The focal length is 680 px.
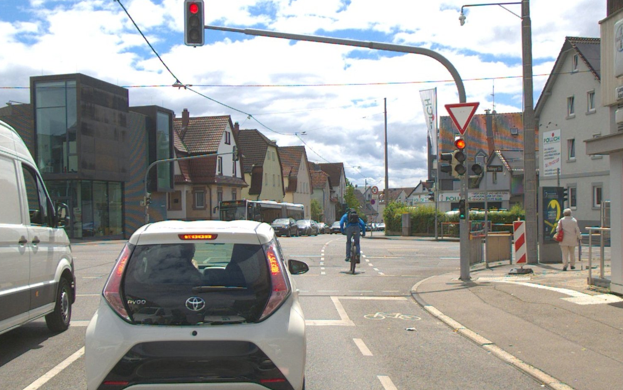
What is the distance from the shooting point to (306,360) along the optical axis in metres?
4.78

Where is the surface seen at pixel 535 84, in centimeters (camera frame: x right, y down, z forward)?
(763, -358, 2342)

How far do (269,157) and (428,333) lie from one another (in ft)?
230

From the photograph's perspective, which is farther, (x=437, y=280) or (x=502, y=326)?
(x=437, y=280)

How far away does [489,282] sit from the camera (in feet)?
49.0

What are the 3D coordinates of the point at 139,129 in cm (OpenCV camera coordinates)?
(-1262, -458, 4960)

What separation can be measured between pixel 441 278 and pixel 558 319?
22.9 feet

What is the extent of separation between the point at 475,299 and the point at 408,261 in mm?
12383

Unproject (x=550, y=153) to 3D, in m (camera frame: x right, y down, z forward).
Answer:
(17.19, -2.81, 49.20)

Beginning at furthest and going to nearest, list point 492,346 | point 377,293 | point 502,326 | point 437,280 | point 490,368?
1. point 437,280
2. point 377,293
3. point 502,326
4. point 492,346
5. point 490,368

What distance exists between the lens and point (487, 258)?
2125cm

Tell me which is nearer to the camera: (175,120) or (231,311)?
(231,311)

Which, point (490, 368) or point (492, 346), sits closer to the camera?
point (490, 368)

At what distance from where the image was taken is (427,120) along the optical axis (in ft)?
176

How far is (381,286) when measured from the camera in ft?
50.4

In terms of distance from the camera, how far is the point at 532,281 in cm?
1476

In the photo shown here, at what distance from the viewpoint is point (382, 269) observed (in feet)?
67.3

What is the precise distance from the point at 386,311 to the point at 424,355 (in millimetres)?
3541

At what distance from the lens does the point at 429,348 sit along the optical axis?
26.8ft

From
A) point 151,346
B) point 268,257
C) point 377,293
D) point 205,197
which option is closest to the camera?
point 151,346

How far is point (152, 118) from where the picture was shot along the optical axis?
51.4 metres

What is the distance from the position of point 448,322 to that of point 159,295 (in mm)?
6292

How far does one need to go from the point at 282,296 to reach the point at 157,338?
0.93 meters
